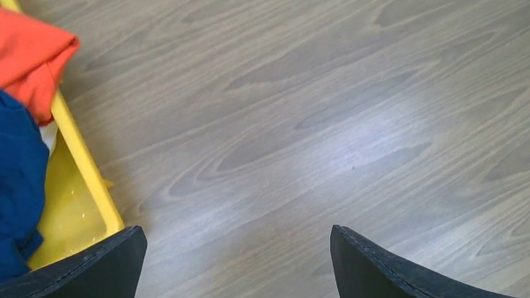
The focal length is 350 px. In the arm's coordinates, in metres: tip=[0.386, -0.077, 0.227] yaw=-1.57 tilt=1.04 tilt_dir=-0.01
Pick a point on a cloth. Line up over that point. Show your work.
Cloth: at (6, 150)
Where the gripper would land: (244, 241)
Error right in the image ~ -0.203 m
Error up in the image ~ 0.077 m
Image right, in the arm's axes = (cos(yaw), sin(yaw)) = (cos(-1.57), sin(-1.57)) = (0.001, -1.000)
Image up, in the arm's axes = (-sin(yaw), cos(yaw)) = (1.000, 0.001)
Move = error right * image right + error up * image up = -0.203 * (0.001, -1.000) + 0.077 * (1.000, 0.001) = (0.077, 0.203) m
Target = tip + move = (0.386, -0.077) + (0.077, 0.203) = (0.463, 0.126) m
Length of the move = sqrt(0.077**2 + 0.203**2) = 0.217 m
Lined up before the move (within 0.02 m)? 0.217 >= 0.02, so no
